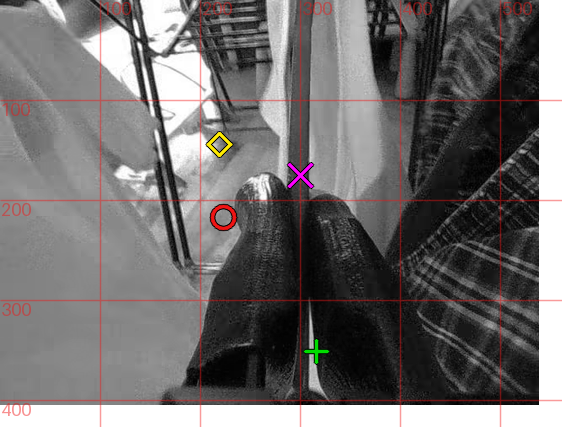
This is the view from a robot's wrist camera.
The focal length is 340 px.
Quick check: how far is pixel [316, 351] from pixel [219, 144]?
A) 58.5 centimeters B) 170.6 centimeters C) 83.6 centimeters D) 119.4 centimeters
D
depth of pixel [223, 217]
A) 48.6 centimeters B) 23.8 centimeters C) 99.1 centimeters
C
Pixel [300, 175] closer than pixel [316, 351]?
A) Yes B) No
B
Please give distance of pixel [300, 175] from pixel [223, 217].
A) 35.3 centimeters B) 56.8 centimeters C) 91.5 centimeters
C
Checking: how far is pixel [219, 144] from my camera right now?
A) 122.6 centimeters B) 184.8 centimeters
A
